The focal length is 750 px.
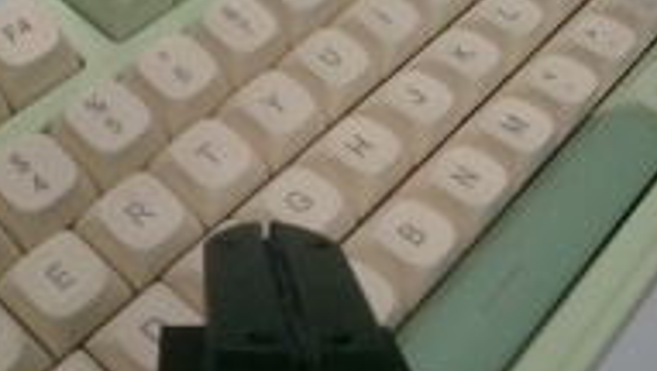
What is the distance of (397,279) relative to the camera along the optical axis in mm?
137

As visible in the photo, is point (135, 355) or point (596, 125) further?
point (596, 125)

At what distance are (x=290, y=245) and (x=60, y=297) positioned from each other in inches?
1.98

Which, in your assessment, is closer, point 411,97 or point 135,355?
point 135,355

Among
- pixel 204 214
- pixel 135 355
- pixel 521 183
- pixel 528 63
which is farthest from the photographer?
pixel 528 63

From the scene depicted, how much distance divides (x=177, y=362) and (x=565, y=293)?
0.093 metres

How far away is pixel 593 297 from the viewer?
0.152 m

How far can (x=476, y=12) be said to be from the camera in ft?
0.610

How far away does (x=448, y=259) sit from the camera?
145 mm

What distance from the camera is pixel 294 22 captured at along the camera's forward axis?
169mm

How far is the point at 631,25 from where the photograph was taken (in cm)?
19.4

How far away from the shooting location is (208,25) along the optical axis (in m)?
0.158

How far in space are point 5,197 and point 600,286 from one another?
0.370 ft

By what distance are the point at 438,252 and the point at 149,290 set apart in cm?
5.3

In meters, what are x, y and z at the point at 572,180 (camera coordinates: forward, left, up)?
(0.162, -0.048, 0.001)

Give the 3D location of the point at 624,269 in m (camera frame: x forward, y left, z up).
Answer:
(0.158, -0.056, -0.017)

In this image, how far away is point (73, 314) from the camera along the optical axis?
12.0 centimetres

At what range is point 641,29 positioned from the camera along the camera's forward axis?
19.4 cm

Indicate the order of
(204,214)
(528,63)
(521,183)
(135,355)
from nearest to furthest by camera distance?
1. (135,355)
2. (204,214)
3. (521,183)
4. (528,63)

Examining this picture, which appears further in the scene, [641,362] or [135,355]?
[641,362]

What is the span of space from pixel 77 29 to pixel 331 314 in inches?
4.21

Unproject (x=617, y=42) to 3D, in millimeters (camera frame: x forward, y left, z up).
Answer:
(187, -64, 32)
